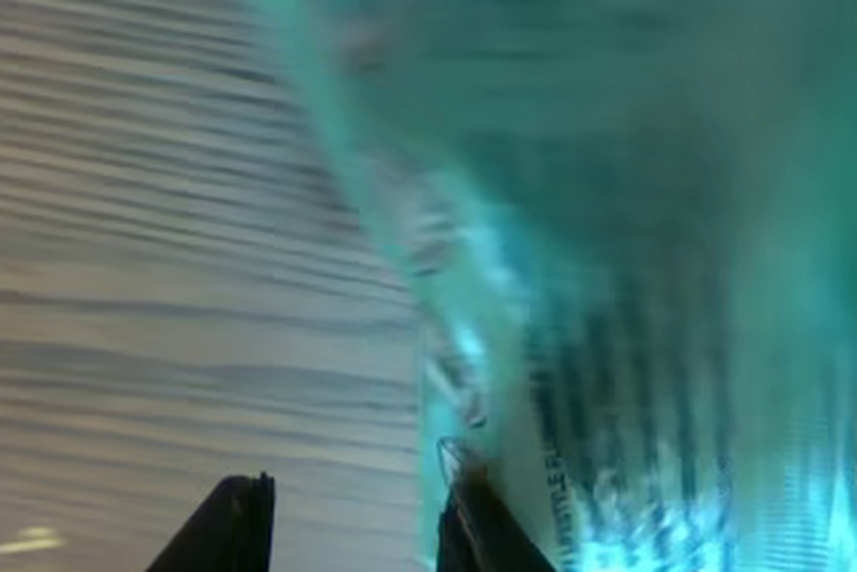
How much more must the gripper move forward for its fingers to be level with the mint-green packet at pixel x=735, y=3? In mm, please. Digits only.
8
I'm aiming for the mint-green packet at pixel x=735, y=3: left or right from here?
right
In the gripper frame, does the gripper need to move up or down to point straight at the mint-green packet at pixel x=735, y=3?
up
